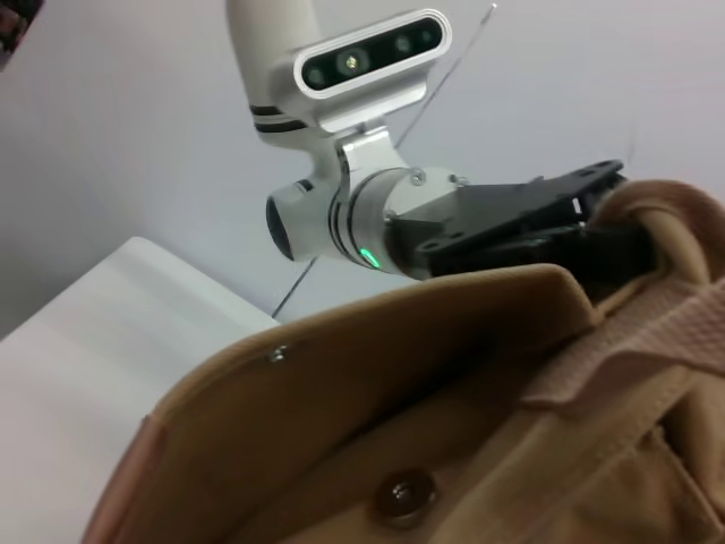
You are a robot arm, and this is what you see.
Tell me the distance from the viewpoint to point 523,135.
83.7 cm

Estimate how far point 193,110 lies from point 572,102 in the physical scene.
44.8 cm

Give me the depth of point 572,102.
83.1 cm

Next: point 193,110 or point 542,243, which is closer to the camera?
Point 542,243

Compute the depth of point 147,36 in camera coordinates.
75.8 cm

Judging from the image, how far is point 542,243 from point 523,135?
67.3 cm

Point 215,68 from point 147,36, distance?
7.8 cm

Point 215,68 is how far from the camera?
77.4 cm

